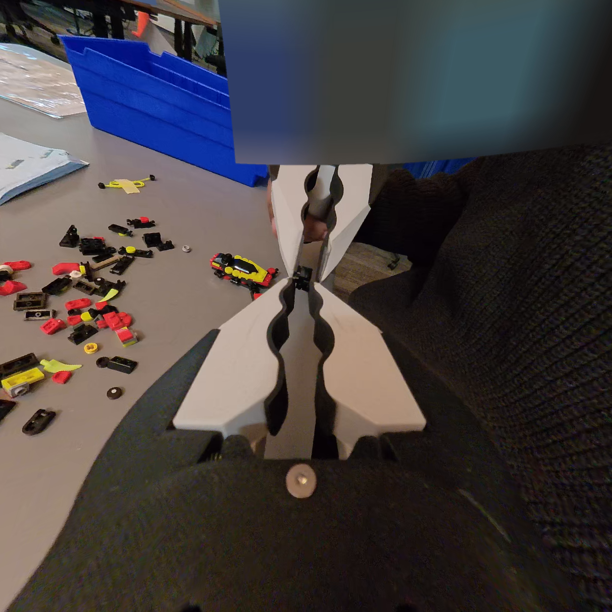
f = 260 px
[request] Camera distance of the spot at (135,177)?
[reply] 357 mm
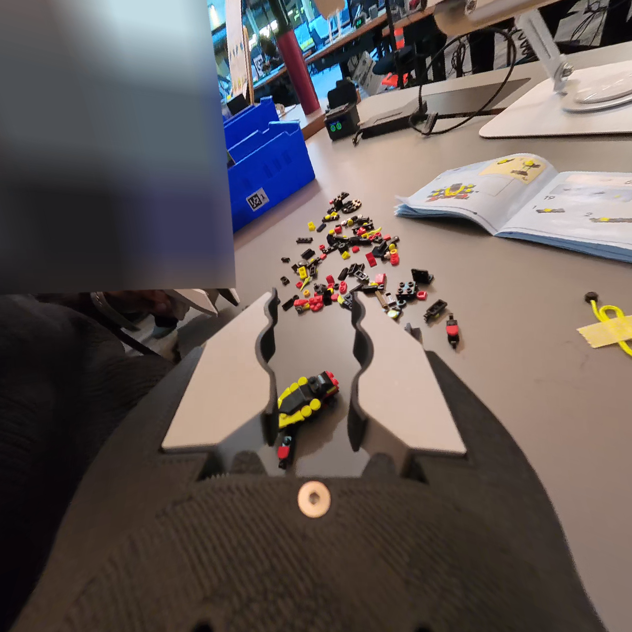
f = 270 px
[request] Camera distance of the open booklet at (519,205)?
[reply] 259 mm
